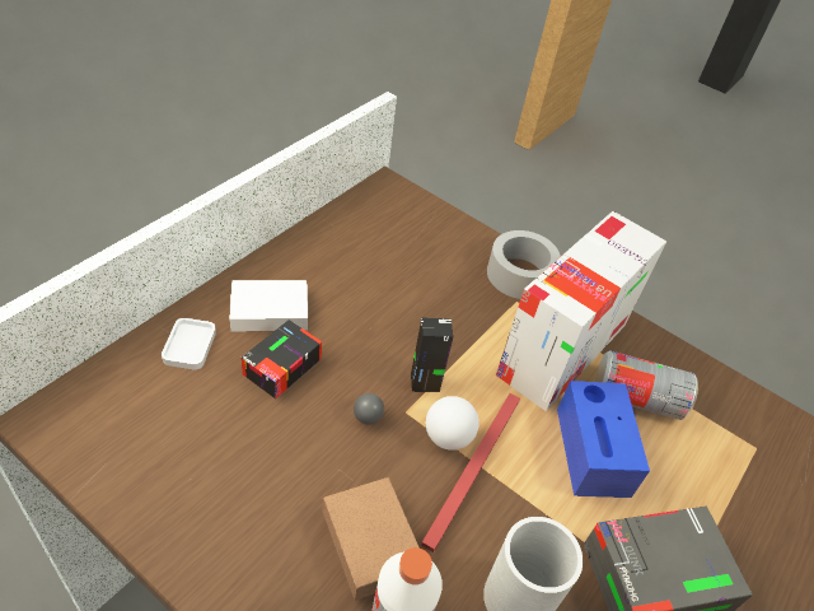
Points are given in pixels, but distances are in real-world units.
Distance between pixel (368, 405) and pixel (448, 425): 10.5cm
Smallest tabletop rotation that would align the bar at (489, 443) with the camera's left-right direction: 61°
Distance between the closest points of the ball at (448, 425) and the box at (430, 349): 3.8cm
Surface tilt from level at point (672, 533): 0°
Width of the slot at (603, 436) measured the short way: 1.5cm
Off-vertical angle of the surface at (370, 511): 90°
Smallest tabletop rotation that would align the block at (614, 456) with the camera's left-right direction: 89°
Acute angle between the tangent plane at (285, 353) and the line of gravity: 90°
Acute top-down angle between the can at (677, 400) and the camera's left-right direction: 15°
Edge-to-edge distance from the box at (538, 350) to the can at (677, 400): 1.4cm
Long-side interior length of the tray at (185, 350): 6.9cm
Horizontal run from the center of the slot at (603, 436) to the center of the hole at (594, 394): 6.4cm
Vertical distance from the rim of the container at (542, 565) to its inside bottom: 10.6cm
